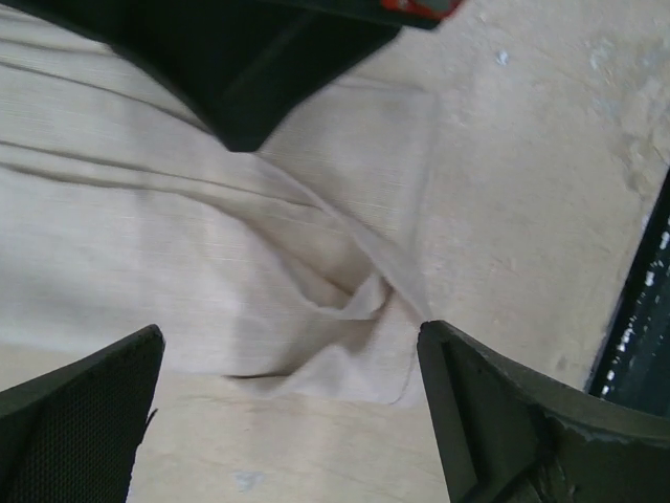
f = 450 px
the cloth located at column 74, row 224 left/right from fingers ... 10.4 cm to the left.
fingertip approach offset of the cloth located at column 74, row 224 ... 6.6 cm.
